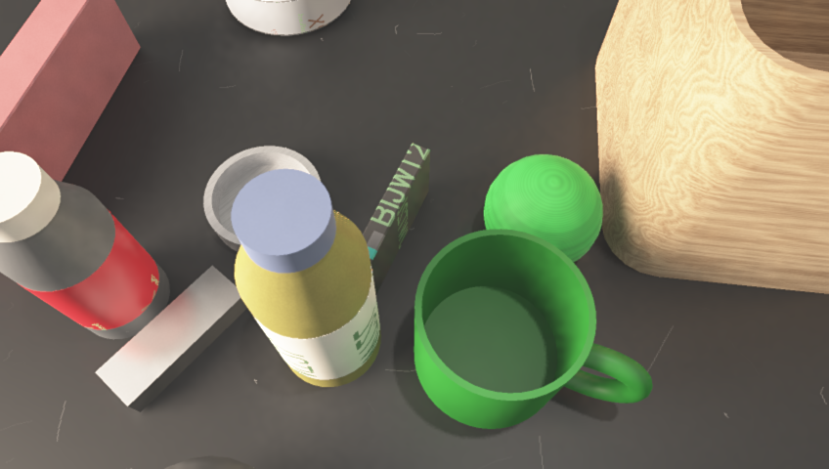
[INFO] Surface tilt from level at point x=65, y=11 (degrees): 0°
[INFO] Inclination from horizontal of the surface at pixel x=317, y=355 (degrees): 90°
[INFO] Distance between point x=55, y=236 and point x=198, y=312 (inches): 3.1 in
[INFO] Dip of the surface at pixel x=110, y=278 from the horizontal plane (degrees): 90°
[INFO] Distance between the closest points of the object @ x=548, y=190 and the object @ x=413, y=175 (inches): 1.3 in
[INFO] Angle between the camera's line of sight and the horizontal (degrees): 63°
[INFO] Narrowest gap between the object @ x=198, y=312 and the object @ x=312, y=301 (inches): 0.8 in
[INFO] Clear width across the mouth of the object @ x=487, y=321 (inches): 2.6 in
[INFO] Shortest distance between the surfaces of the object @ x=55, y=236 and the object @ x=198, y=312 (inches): 0.2 in
